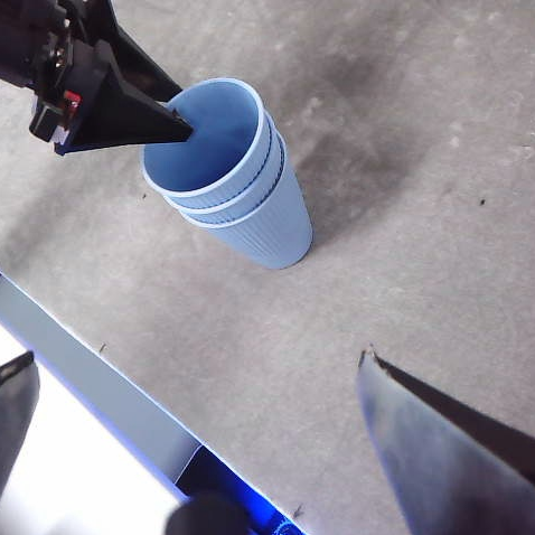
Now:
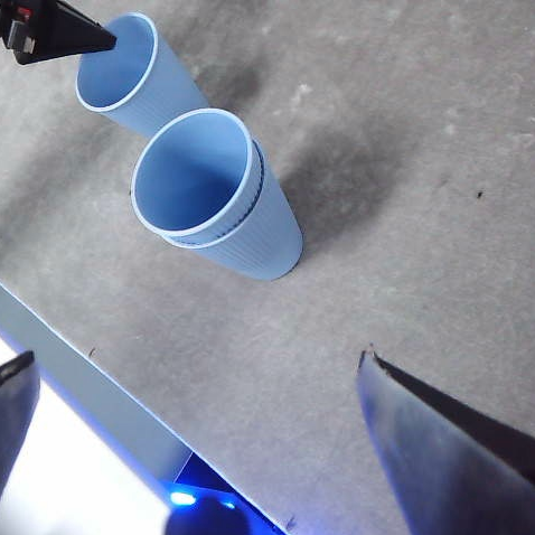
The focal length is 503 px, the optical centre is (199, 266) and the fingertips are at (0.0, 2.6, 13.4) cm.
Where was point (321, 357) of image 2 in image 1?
[329, 353]
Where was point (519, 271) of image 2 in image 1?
[520, 273]
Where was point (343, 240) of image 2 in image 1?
[351, 243]
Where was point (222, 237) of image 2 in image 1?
[237, 220]
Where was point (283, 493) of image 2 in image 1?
[291, 483]
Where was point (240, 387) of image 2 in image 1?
[249, 382]
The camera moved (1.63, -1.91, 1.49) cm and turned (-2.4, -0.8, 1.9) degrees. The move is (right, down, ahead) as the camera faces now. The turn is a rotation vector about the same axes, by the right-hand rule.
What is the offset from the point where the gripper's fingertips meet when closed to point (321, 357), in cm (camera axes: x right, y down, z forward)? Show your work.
In image 1: (329, 353)
Lens distortion: small
Without the rotation = (329, 353) rotated by (2.4, 0.8, -1.9) degrees = (338, 327)
Disparity in y = 327 − 357 = -30 px
Pixels from centre = 327 − 266 = 61 px
Depth = (focal length × move down − pixels from centre × move ahead) ÷ disparity = (503 × (-1.91) − 61 × 1.49) ÷ (-30) = (-960.73 − 90.89) ÷ (-30) = -1051.62 ÷ (-30) = 35.1 cm
Right of the camera = (x − centre x) × depth ÷ focal length = (321 − 199) × 35.1 ÷ 503 = 8.5 cm
Down from the camera = (y − centre y) × depth ÷ focal length = (357 − 266) × 35.1 ÷ 503 = 6.4 cm
Offset = (right, down, depth) − fingertips = (8.5, 6.4, 35.1) − (0.0, 2.6, 13.4) = (8.5, 3.8, 21.7) cm
Between the fingers? no
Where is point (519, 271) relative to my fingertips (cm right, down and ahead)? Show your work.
In image 1: (520, 273)
Lens distortion: small
Without the rotation = (520, 273) rotated by (2.4, 0.8, -1.9) degrees = (530, 241)
Disparity in y = 241 − 271 = -30 px
Pixels from centre = 241 − 266 = -25 px
Depth = (focal length × move down − pixels from centre × move ahead) ÷ disparity = (503 × (-1.91) − (-25) × 1.49) ÷ (-30) = (-960.73 − (-37.25)) ÷ (-30) = -923.48 ÷ (-30) = 30.8 cm
Right of the camera = (x − centre x) × depth ÷ focal length = (519 − 199) × 30.8 ÷ 503 = 19.6 cm
Down from the camera = (y − centre y) × depth ÷ focal length = (271 − 266) × 30.8 ÷ 503 = 0.3 cm
Offset = (right, down, depth) − fingertips = (19.6, 0.3, 30.8) − (0.0, 2.6, 13.4) = (19.6, -2.3, 17.4) cm
Between the fingers? no
